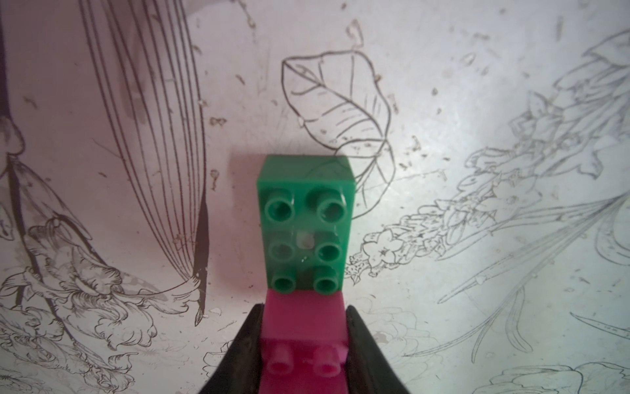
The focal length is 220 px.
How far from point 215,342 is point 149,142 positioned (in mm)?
134

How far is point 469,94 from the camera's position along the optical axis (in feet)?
0.237

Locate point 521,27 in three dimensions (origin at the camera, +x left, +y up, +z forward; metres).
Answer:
(-0.063, 0.044, 0.063)

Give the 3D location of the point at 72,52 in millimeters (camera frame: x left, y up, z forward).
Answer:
(75, 43, 71)

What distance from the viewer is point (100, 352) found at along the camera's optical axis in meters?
0.169

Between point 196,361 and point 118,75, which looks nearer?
point 118,75

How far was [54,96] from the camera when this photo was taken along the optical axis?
0.078m

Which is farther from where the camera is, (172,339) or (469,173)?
(172,339)

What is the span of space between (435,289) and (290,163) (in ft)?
0.337

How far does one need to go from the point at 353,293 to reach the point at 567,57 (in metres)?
0.118

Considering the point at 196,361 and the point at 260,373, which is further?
the point at 196,361

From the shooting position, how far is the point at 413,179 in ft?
0.288

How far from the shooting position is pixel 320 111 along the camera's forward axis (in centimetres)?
7.7

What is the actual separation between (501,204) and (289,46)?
0.101 m

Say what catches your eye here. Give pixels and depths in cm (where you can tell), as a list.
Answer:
- pink brick (305,317): 8.6 cm
- green brick (305,222)

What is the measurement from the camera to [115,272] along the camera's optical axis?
12.3 centimetres

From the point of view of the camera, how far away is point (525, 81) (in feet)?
0.229

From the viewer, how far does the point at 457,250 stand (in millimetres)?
104
